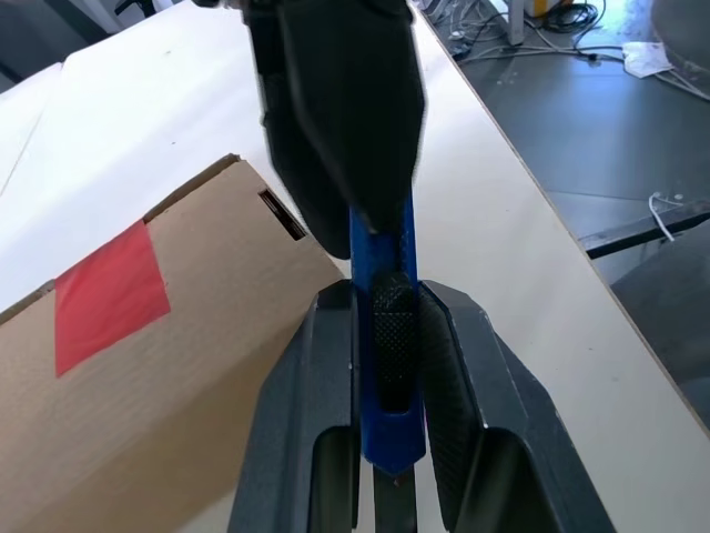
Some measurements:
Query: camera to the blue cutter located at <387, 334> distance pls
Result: The camera is 8.9 cm from the blue cutter located at <387, 334>.
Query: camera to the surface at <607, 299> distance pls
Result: The camera is 18.9 cm from the surface at <607, 299>.
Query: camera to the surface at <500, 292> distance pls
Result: The camera is 20.9 cm from the surface at <500, 292>.
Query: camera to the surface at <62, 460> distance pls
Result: The camera is 10.9 cm from the surface at <62, 460>.
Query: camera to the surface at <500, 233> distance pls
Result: The camera is 22.9 cm from the surface at <500, 233>.
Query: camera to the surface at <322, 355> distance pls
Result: The camera is 6.7 cm from the surface at <322, 355>.
